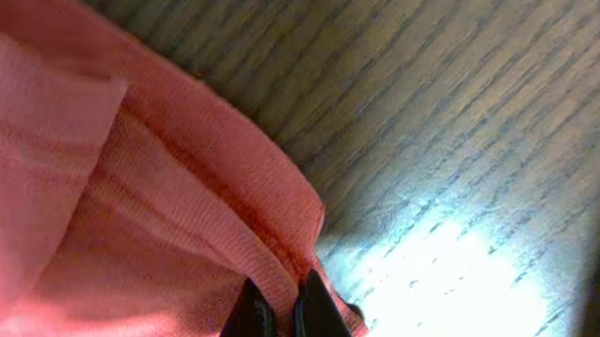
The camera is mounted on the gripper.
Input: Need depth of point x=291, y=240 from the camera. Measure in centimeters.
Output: 9.2 cm
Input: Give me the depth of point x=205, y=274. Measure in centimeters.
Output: 9.4 cm
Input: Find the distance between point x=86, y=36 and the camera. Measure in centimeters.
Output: 8.2 cm
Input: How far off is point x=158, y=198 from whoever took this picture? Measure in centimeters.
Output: 9.0 cm
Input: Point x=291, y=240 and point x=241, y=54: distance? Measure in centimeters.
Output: 3.8 cm
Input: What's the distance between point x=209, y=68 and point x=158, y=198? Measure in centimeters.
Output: 2.8 cm
